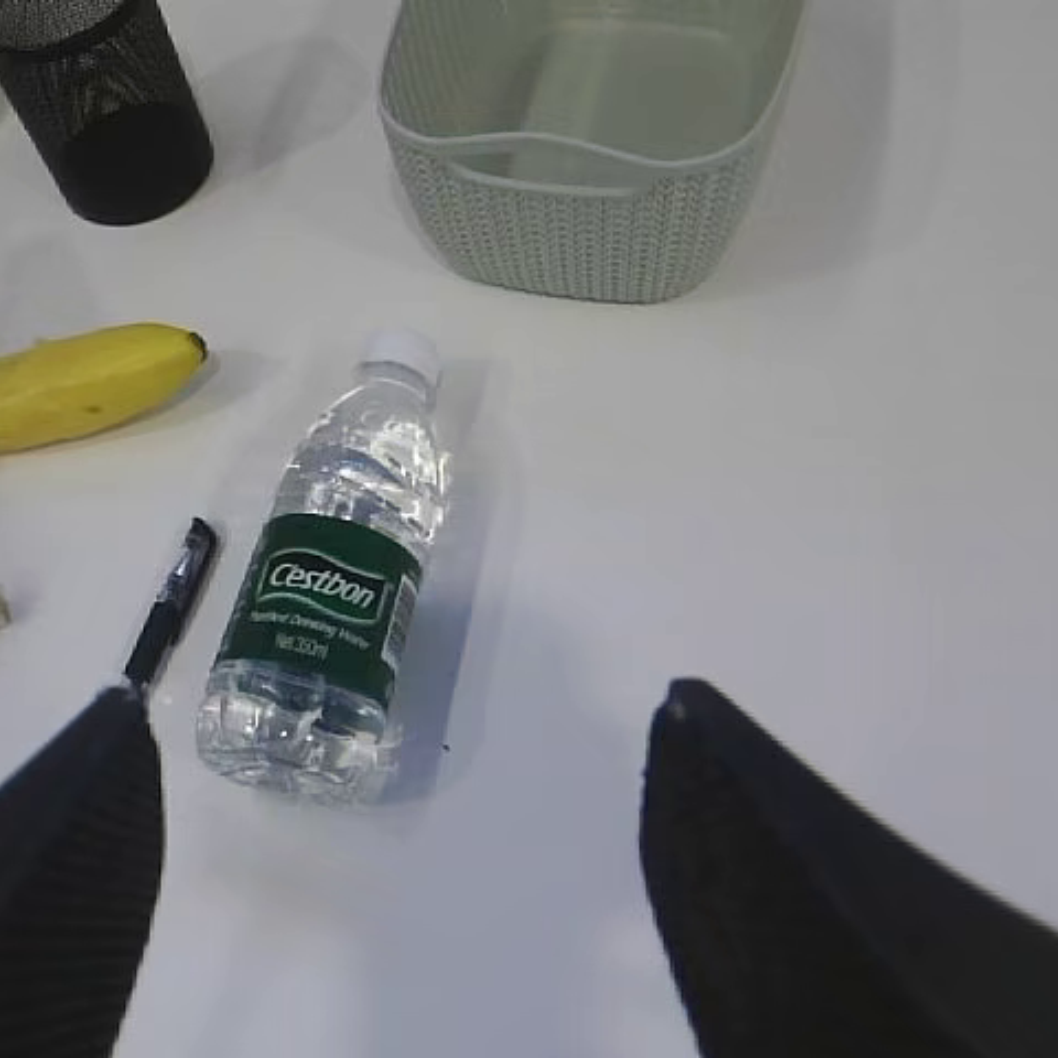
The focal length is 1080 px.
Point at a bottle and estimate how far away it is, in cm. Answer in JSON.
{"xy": [292, 721], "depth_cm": 33.3}
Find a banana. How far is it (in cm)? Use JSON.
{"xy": [71, 386], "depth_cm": 43.9}
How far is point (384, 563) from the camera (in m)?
0.358
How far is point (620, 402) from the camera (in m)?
0.435
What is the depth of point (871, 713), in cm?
35.6
